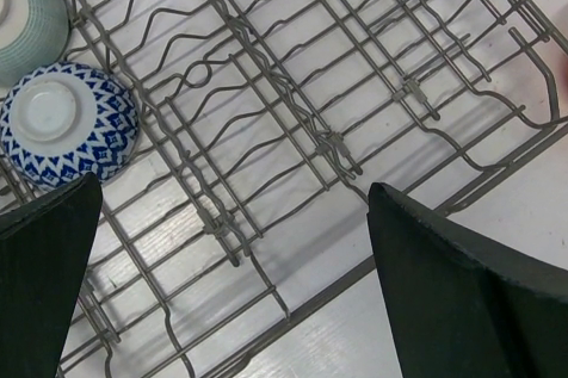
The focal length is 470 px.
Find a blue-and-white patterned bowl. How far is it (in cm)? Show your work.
Location: (68, 121)
Edges: (0, 132), (136, 115)
Size in pixels = sqrt((136 - 0)^2 + (132 - 115)^2) = 137 px
True size ≈ 10.7 cm
Distance from the camera = focal length * true size / size in pixels = 470 * 10.7 / 137 = 36.7 cm
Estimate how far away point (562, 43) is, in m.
0.325
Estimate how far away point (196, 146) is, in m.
0.418
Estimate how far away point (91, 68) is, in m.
0.392
